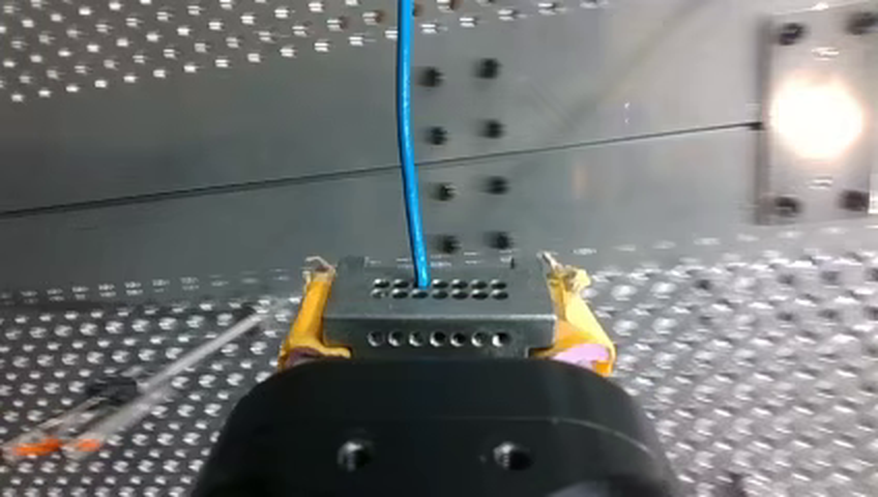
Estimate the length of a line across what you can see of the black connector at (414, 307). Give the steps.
Actual size ≈ 4.1 cm
Edges: (325, 309), (551, 304)
Size in pixels = √((551 − 325)² + (309 − 304)²) = 226 px
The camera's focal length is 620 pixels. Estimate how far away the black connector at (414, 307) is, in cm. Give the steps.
Distance from the camera = focal length × actual size / size in pixels = 620 × 4.1 / 226 = 11.2 cm
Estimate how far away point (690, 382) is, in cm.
34.1
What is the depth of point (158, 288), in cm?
39.3
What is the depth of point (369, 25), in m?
0.329
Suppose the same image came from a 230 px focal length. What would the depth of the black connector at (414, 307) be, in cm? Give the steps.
Distance from the camera = focal length × actual size / size in pixels = 230 × 4.1 / 226 = 4.2 cm
